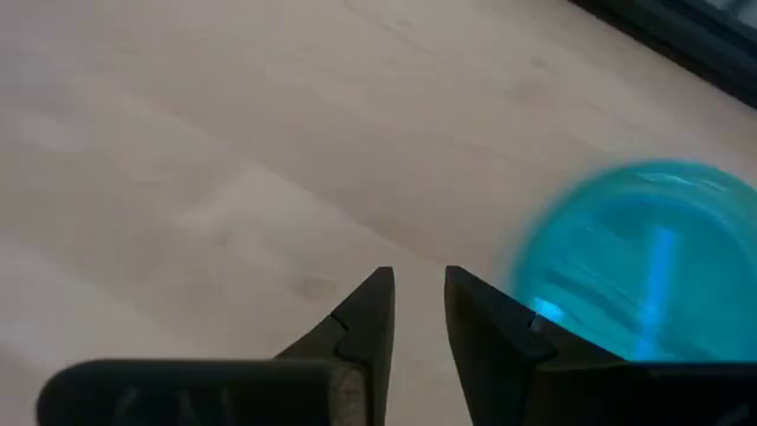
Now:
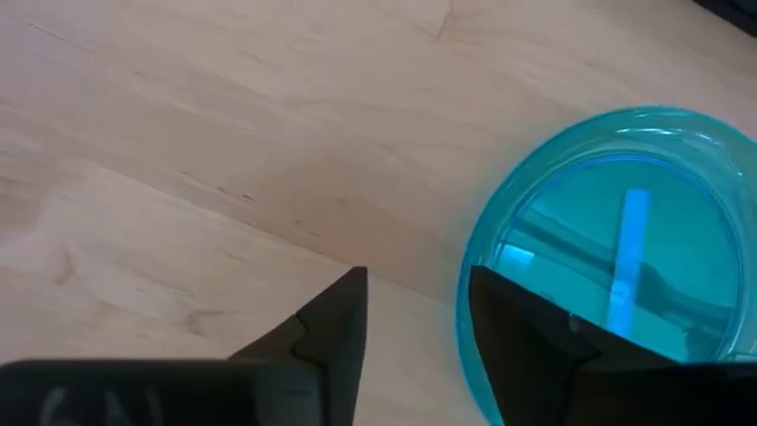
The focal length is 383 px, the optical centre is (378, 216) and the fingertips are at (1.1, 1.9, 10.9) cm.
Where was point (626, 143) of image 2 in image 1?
[651, 188]
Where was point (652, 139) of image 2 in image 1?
[673, 187]
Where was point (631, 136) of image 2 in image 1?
[654, 183]
